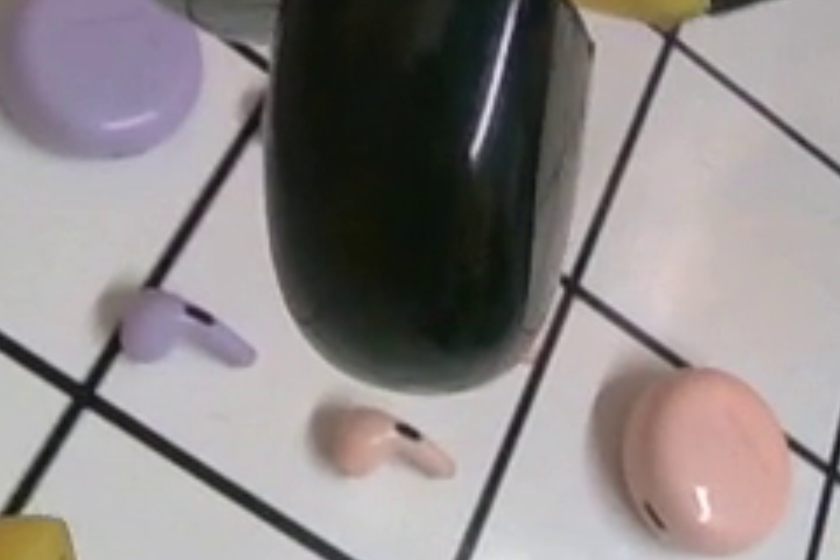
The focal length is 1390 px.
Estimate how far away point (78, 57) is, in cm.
31.8
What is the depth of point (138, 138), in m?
0.324
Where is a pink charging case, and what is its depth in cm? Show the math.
Pixel: (705, 442)
Opposite edges: (707, 369), (707, 551)
Span in pixels = 551 - 369 = 182 px
Real span ≈ 4.7 cm
Distance from the camera = focal length × real span / span in pixels = 1390 × 4.7 / 182 = 35.9 cm
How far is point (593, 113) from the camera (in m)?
0.416
